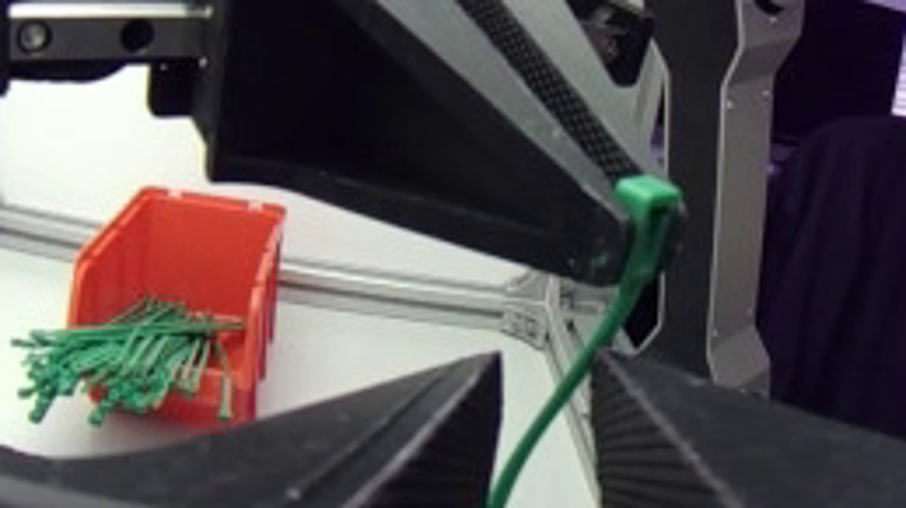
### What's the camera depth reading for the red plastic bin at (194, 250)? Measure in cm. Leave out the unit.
67.8

